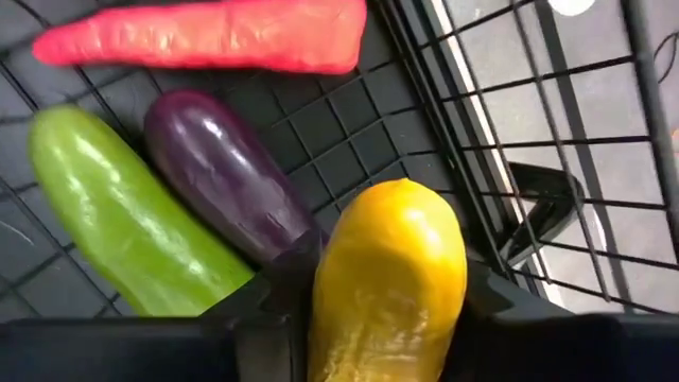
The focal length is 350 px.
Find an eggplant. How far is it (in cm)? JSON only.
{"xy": [210, 158], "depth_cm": 14.8}
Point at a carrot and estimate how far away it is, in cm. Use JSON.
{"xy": [279, 35], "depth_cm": 15.6}
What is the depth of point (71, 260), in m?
0.175
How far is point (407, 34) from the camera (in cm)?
20.0
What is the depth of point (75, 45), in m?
0.145
